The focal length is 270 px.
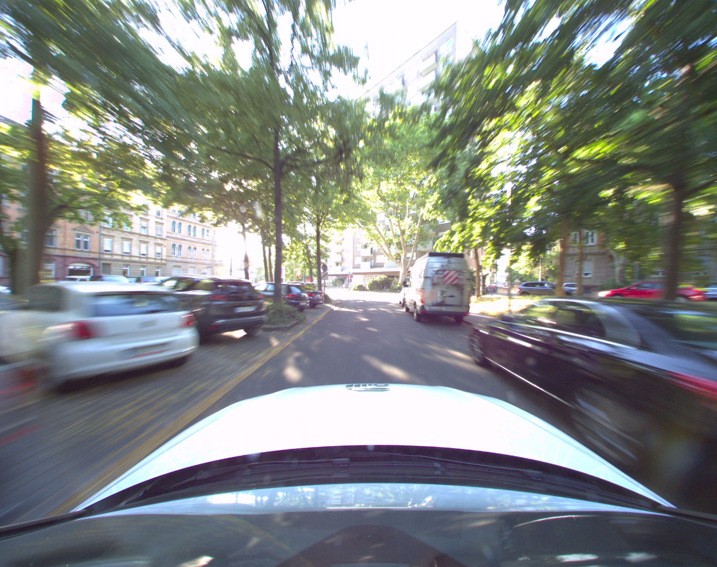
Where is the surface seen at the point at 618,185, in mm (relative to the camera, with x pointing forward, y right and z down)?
(4419, 4194, -1558)

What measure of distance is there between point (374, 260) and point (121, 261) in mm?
41163

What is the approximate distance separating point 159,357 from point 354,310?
11521mm

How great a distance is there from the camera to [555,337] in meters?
3.10

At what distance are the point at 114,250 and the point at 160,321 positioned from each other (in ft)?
159

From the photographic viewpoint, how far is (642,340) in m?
2.25

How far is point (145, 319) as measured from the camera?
3.95 m

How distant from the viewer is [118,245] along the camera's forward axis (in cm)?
3963

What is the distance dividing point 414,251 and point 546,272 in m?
54.6

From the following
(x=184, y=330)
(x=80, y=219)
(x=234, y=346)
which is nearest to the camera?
(x=184, y=330)

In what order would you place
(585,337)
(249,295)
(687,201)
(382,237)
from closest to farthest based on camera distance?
1. (585,337)
2. (249,295)
3. (687,201)
4. (382,237)

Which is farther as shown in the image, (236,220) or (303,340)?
(236,220)

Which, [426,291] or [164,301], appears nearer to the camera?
[164,301]

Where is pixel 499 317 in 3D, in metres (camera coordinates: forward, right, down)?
(4.26, 2.16, 0.56)

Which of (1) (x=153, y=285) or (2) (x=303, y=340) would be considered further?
(2) (x=303, y=340)

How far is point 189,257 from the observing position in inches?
2102

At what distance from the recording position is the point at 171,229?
49.6m

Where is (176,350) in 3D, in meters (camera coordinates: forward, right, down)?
(4.28, -2.99, 1.08)

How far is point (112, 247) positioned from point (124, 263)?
279cm

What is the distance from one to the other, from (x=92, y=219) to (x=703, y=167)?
2070 inches

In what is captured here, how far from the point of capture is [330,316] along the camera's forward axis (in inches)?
492

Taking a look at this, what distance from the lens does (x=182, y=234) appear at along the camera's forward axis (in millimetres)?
51426

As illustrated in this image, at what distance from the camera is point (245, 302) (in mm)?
6685
